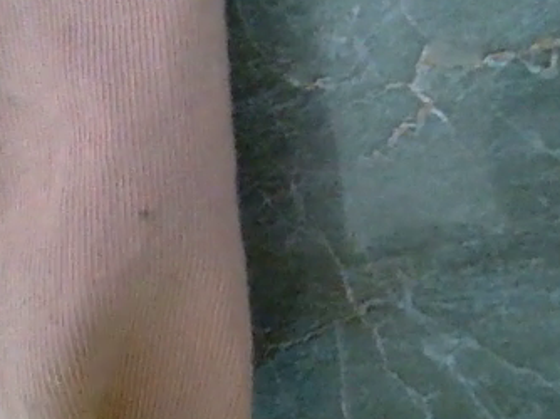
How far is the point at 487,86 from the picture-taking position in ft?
0.29

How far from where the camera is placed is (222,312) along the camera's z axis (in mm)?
97

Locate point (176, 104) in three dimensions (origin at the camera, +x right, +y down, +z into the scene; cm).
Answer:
(-1.5, -1.5, 9.6)

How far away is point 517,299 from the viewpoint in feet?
0.29

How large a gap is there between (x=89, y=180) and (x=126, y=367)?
28 mm

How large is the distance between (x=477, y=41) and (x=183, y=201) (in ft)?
0.15

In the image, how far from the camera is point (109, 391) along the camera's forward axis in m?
0.09

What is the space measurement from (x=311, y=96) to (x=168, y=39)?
22 millimetres

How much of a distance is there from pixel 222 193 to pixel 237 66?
19 millimetres

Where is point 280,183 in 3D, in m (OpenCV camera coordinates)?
(0.000, -0.004, 0.101)

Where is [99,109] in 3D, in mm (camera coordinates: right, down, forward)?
(-27, -15, 97)

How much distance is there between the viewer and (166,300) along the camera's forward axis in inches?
3.74

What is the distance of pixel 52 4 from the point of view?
102 millimetres

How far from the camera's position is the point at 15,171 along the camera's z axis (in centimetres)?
11.0

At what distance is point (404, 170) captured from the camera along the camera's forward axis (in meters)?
0.09

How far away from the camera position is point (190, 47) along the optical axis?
0.315ft

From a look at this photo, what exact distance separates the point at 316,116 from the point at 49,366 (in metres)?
0.05

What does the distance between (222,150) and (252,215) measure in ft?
0.04
